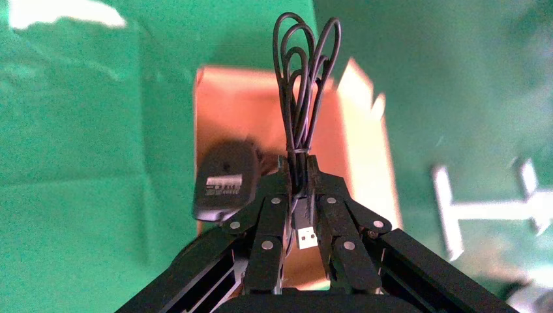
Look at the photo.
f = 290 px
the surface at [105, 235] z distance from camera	0.274 m
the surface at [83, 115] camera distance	0.289 m
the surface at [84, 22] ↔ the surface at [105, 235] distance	0.231 m
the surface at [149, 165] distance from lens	0.304 m
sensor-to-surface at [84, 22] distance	0.308 m
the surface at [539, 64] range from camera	0.795 m
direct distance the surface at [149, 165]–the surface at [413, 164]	0.423 m
